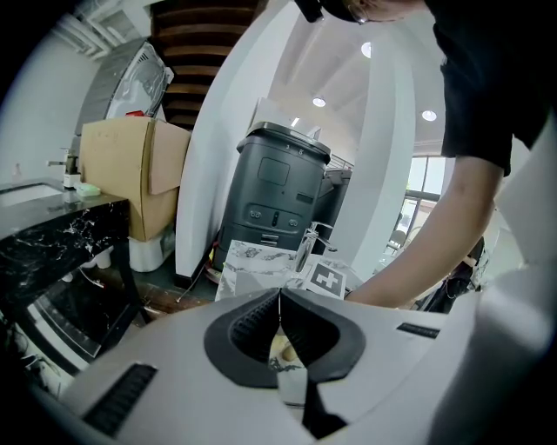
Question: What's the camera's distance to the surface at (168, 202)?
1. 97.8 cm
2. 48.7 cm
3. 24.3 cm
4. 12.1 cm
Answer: 2.

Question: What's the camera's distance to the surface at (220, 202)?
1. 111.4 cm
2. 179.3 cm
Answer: 1.

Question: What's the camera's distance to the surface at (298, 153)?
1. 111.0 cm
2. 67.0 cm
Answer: 2.

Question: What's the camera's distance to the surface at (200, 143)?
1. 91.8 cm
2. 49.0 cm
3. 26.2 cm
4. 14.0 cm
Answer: 2.

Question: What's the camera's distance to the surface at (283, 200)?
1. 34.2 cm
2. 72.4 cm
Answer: 2.

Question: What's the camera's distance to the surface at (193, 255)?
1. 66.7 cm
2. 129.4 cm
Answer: 1.

